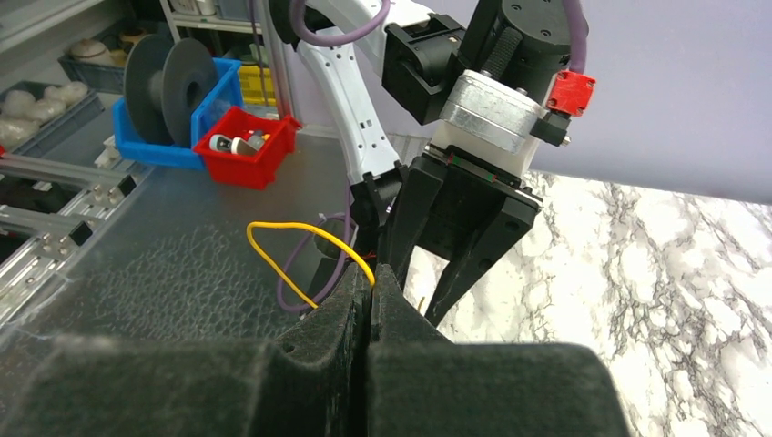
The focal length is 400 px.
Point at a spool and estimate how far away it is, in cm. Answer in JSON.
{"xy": [169, 81], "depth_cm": 63.5}
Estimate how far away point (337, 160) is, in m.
0.766
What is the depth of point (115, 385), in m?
0.032
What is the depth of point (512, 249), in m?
0.631
